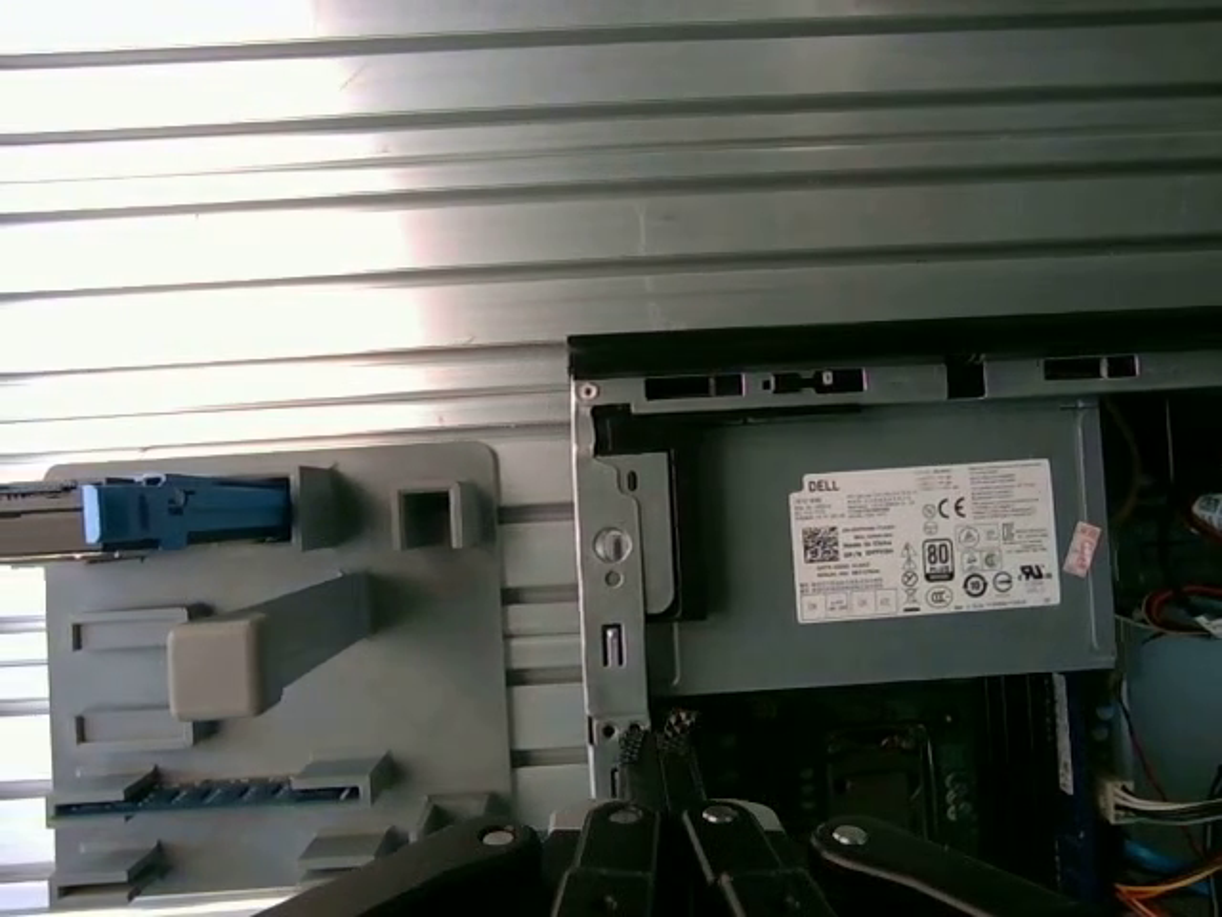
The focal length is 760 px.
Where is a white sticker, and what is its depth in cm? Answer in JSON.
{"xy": [940, 539], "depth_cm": 21.6}
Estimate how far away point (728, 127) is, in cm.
37.7
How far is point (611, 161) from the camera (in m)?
0.375
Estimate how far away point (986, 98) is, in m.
0.380
